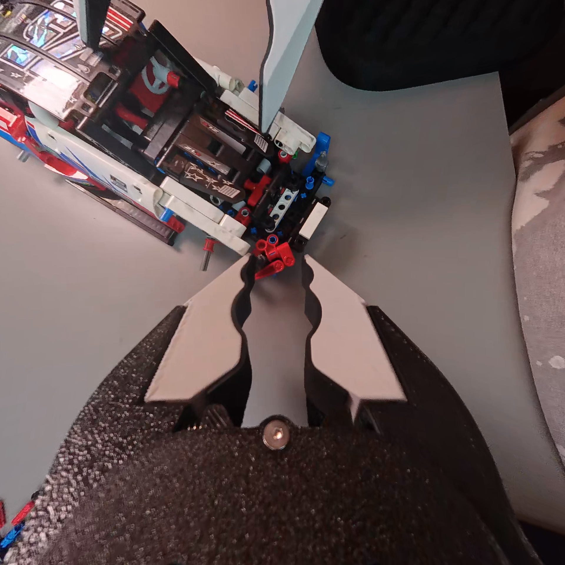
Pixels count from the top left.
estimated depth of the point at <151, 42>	12.8 centimetres
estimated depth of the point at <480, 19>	17.2 centimetres
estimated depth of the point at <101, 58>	12.3 centimetres
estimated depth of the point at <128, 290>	17.9 centimetres
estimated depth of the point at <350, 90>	19.2 centimetres
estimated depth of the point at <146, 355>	7.4 centimetres
